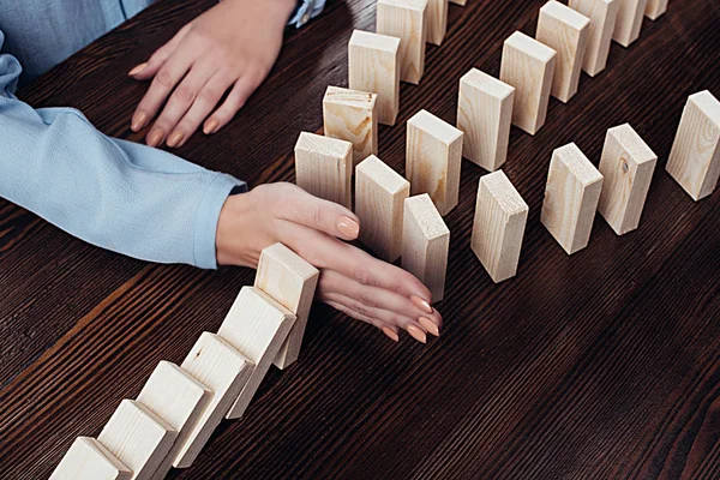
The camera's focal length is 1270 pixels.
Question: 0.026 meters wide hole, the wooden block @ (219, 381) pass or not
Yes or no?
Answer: No

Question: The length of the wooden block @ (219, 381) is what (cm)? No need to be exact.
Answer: Looks like 8 centimeters.

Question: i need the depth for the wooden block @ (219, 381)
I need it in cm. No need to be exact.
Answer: Around 78 centimeters.

